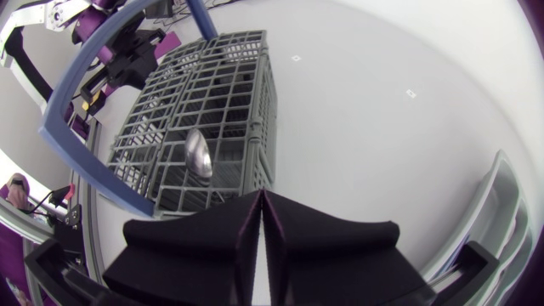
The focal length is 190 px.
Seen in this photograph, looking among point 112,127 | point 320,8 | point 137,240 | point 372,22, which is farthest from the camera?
point 320,8

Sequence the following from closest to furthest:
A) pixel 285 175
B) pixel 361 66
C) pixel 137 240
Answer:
pixel 137 240 < pixel 285 175 < pixel 361 66

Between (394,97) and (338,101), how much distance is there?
106 millimetres

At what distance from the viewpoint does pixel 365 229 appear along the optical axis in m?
0.04

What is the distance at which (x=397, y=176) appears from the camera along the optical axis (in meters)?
0.20

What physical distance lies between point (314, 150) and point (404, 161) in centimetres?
12.6

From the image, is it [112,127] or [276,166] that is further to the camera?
[112,127]

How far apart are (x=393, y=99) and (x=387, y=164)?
4.96 inches

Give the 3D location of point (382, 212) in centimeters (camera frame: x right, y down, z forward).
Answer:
(13.6, 8.0, 18.0)

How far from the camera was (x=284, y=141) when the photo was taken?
0.852 feet

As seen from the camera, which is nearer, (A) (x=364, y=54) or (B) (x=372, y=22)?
(A) (x=364, y=54)

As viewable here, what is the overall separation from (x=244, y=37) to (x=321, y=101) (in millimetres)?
152

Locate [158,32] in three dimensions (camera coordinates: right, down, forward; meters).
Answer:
(-0.168, -0.176, 0.238)

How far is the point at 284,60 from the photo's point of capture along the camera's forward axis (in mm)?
365

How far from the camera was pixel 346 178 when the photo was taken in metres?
0.21

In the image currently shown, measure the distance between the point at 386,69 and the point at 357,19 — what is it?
0.874 ft

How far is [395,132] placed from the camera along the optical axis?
232mm

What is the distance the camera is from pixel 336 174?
0.22 meters

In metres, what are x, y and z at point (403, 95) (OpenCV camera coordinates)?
(0.240, -0.082, 0.264)

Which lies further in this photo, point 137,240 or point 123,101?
point 123,101

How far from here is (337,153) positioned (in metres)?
0.23

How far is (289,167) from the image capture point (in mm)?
237

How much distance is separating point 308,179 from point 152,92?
0.682 ft
